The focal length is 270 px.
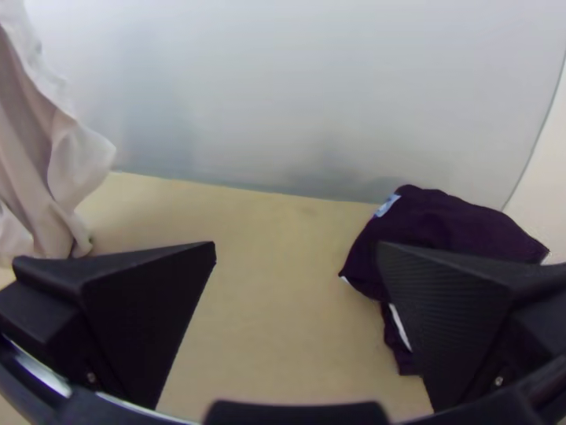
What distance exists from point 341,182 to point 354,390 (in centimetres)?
48.4

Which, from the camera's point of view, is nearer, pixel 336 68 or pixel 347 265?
pixel 347 265

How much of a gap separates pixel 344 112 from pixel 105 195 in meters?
0.557

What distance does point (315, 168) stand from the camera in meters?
0.636

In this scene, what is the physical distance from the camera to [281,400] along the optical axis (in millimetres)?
270

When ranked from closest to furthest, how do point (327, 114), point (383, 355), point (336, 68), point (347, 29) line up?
point (383, 355) < point (347, 29) < point (336, 68) < point (327, 114)

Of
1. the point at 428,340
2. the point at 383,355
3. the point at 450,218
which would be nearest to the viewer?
the point at 428,340

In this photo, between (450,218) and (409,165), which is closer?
(450,218)

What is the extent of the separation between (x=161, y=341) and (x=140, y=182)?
0.569 metres

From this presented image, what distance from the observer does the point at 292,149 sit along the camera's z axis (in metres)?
0.612

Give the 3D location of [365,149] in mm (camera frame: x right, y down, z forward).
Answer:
(186, -140, 581)

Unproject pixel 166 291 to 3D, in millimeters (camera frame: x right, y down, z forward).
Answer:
(-35, 25, 75)

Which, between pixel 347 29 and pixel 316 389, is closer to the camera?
pixel 316 389

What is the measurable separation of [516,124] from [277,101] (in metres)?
0.598

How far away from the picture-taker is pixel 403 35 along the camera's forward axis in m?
0.394

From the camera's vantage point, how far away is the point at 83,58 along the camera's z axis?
499mm

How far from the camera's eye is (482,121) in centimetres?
47.5

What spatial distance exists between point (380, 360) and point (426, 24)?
576 millimetres

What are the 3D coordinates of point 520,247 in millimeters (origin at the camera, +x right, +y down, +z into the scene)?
(280, 53, 229)

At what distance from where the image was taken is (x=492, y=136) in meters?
0.492

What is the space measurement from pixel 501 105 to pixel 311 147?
18.87 inches

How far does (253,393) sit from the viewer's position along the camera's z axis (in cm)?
27.6

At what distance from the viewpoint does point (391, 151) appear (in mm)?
572
